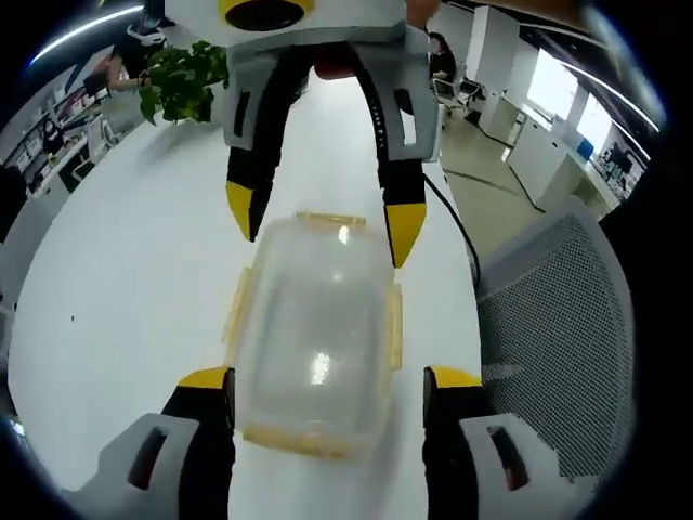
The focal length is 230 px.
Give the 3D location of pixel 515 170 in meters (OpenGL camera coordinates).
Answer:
(1.960, 1.025, -1.841)

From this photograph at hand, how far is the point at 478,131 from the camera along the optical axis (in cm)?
253.4

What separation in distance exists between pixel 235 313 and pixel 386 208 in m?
0.18

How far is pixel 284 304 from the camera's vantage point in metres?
0.22

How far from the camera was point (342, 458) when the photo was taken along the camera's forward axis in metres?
0.14

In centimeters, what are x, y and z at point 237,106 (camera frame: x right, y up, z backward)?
(-5.6, 8.6, -9.6)

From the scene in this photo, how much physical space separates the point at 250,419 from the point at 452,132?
10.462 ft

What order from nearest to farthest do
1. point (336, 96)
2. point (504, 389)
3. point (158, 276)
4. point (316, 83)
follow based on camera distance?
point (504, 389)
point (158, 276)
point (336, 96)
point (316, 83)

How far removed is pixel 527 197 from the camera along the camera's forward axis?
1.73m

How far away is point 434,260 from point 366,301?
0.342 feet

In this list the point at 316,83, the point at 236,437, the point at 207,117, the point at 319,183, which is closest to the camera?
the point at 236,437

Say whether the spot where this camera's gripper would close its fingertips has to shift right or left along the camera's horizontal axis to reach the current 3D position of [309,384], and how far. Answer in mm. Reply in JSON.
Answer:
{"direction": "left", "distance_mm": 25}

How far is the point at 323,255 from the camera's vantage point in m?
0.26

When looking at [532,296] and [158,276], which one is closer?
[532,296]

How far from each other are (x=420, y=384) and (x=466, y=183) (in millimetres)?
2017

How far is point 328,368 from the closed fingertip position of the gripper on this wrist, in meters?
0.08

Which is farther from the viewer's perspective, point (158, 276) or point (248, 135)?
point (158, 276)

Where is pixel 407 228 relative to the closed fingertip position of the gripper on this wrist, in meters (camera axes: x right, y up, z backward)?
(0.039, 0.069, 0.006)

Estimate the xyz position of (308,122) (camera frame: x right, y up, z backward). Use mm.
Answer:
(-74, 324, -460)

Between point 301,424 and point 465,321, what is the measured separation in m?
0.20

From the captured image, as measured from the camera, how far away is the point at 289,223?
0.28 metres

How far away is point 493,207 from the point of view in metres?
1.58

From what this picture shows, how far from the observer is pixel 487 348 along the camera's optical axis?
226 millimetres

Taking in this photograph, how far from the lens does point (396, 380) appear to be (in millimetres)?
187

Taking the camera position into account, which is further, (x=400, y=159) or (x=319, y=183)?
(x=319, y=183)

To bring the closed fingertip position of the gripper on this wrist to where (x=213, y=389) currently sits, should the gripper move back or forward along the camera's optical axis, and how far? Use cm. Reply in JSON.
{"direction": "back", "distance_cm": 5.1}

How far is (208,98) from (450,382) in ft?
2.16
